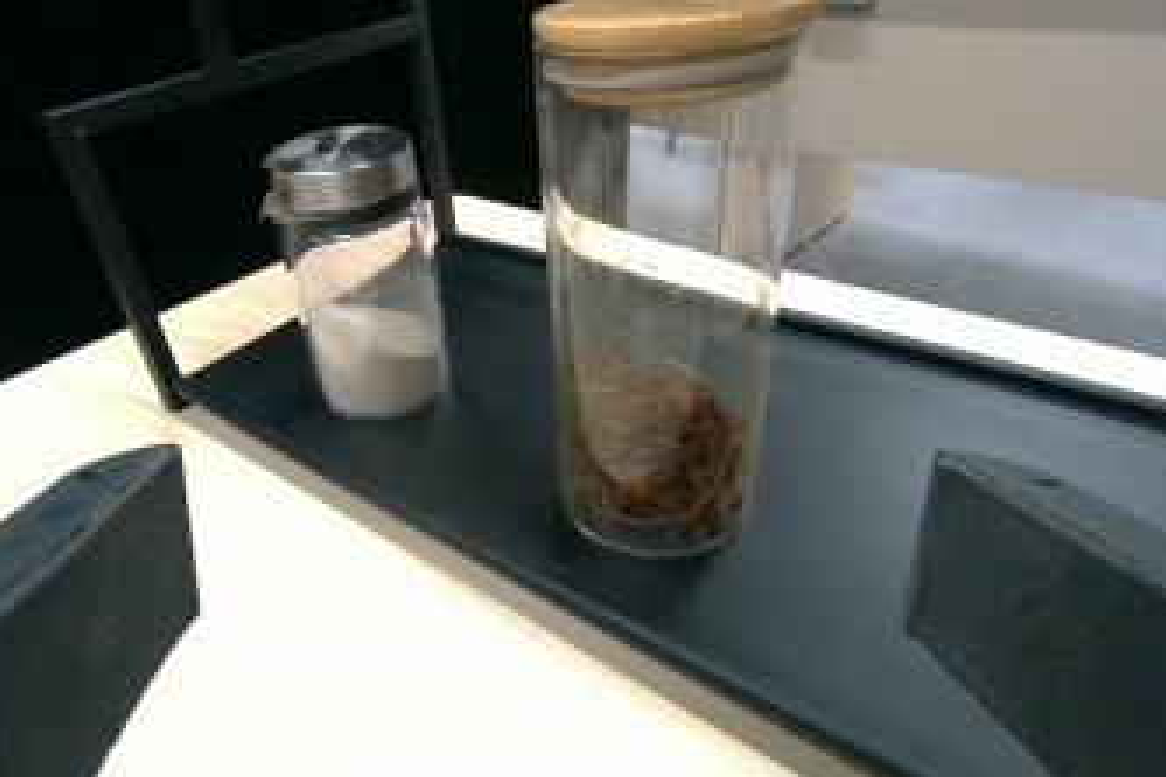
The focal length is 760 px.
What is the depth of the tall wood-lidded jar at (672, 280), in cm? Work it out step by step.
Physical span ~ 6.0 cm
Edges: (547, 280), (775, 280)
Span in the image = 775 - 547 = 228 px
Depth = focal length * physical span / span in the image = 760 * 6.0 / 228 = 20.0 cm
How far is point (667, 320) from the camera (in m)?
0.197
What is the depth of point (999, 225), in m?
1.975
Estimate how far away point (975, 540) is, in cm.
8.2
